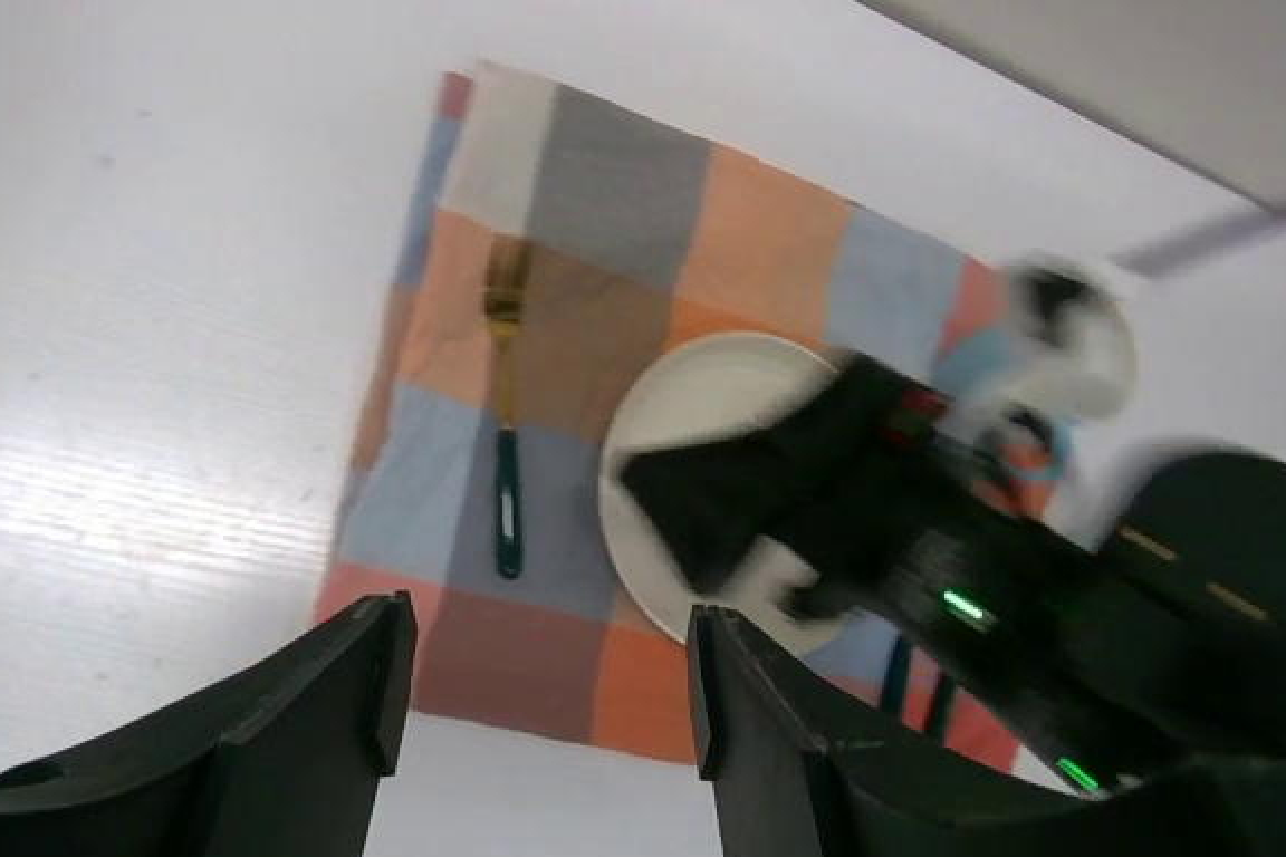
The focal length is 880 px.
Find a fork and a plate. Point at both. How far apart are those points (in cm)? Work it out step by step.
Fork: pixel (507, 264), depth ≈ 49.4 cm
Plate: pixel (726, 382), depth ≈ 54.0 cm
Offset across the image ≈ 14.4 cm
Depth offset = 54.0 - 49.4 = 4.6 cm
Total distance = √(offset across the image² + depth offset²) = √(14.4² + 4.6²) = 15.1 cm
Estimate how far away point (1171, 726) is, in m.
0.237
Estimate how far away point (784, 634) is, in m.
0.537
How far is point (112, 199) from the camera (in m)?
0.439
